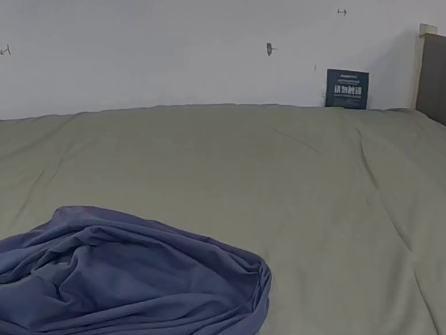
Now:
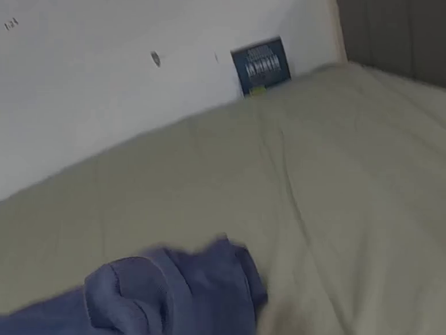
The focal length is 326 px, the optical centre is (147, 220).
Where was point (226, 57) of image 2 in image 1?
[323, 71]
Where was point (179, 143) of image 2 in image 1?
[272, 115]
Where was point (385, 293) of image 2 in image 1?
[430, 229]
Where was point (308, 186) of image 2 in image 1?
[378, 163]
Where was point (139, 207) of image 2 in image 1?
[240, 139]
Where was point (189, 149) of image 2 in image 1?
[281, 120]
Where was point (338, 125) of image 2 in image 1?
[402, 141]
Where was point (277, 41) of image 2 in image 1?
[365, 75]
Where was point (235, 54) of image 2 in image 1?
[330, 72]
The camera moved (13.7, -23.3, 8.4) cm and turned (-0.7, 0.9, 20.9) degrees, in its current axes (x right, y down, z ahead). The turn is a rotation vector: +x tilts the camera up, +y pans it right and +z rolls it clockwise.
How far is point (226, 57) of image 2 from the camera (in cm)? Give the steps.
Same point in image 1: (323, 71)
Lens distortion: too large to triangulate
Depth ≈ 90.6 cm
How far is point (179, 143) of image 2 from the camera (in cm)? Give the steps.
Same point in image 1: (272, 115)
Lens distortion: too large to triangulate
Depth ≈ 79.2 cm
